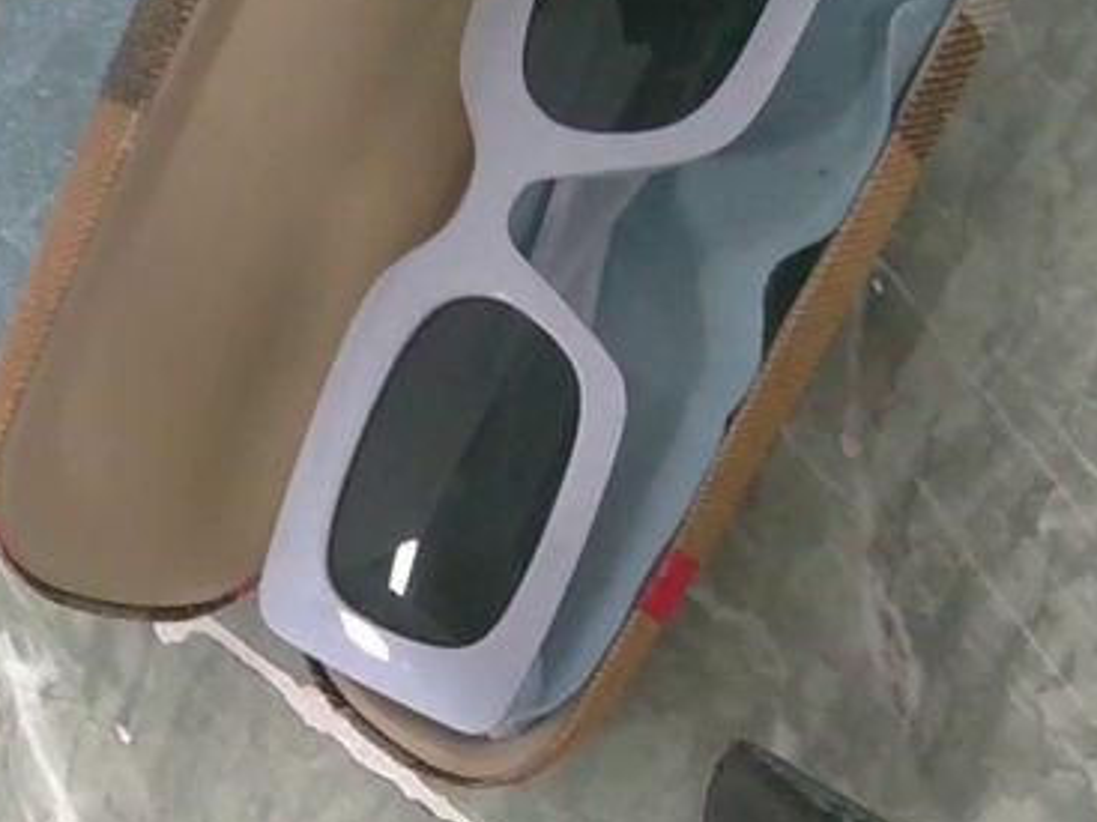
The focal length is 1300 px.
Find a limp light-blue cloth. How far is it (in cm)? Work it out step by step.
Position in the image: (736, 210)
Opposite edges: (617, 225), (764, 305)
Size in the image = √((764 - 617)² + (305 - 225)²) = 167 px
True size ≈ 2.3 cm
Distance = focal length · true size / size in the image = 1300 · 2.3 / 167 = 17.9 cm
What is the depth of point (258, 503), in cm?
20.5
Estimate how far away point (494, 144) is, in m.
0.178
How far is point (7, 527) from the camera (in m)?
0.177
